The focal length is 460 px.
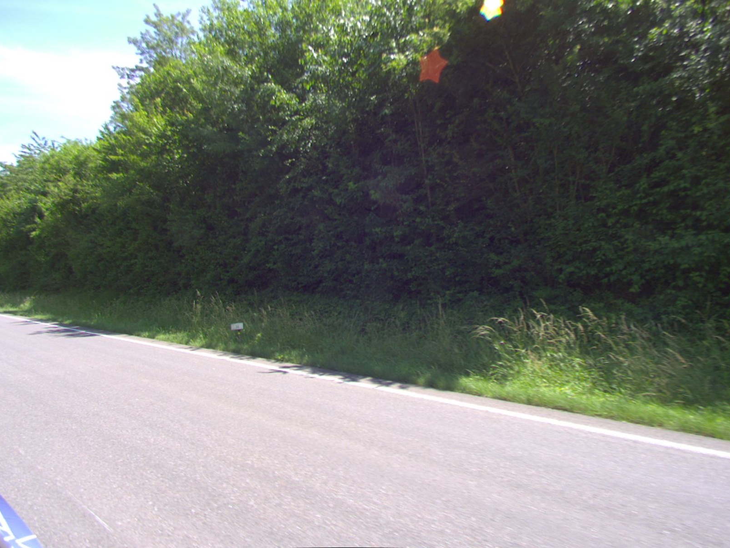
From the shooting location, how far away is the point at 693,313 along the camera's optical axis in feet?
26.8

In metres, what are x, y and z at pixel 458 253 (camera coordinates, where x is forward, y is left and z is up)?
(11.70, -2.38, 0.52)

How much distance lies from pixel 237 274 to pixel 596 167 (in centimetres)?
1231

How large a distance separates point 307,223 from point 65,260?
2519 centimetres

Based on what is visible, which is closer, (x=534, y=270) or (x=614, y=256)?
(x=614, y=256)

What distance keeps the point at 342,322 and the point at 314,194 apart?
177 inches

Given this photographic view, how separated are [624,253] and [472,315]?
329 centimetres

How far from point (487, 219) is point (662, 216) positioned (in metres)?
3.62

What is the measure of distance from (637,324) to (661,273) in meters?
1.07

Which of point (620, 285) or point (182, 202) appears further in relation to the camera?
point (182, 202)

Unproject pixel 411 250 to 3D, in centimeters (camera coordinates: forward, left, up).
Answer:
(1139, -116, 56)

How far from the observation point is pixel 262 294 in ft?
54.4

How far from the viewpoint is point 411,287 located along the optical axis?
12.8 metres

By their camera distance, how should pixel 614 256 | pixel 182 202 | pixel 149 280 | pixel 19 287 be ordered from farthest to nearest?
pixel 19 287 > pixel 149 280 > pixel 182 202 > pixel 614 256

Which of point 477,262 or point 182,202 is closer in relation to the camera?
point 477,262

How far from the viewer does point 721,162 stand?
8168 millimetres

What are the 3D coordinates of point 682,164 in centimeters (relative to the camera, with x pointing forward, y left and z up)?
(996, -678, 229)

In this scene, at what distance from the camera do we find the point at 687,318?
26.5 ft

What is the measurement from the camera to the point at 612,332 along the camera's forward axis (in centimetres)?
858

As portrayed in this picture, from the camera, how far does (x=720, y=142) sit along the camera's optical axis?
812 centimetres

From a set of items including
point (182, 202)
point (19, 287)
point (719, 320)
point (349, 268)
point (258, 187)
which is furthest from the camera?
point (19, 287)

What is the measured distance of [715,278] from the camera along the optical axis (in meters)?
8.08

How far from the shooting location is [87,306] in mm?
24735
